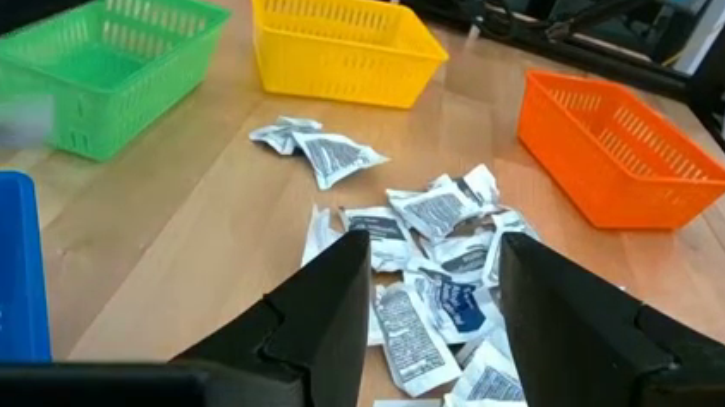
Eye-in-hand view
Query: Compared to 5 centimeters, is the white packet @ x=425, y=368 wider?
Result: no
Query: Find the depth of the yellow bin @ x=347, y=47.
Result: 41.0 centimeters
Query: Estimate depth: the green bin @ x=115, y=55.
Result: 41.3 centimeters
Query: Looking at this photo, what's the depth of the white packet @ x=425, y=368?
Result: 24.3 centimeters
